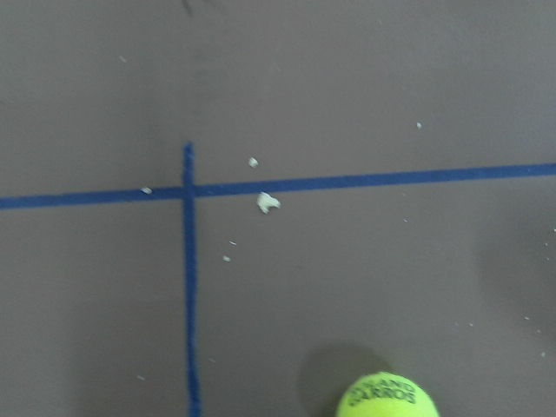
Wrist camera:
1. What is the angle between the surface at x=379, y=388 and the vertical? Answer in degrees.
18 deg
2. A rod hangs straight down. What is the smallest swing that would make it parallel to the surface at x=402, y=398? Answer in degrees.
30 deg
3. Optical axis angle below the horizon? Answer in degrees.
86 deg
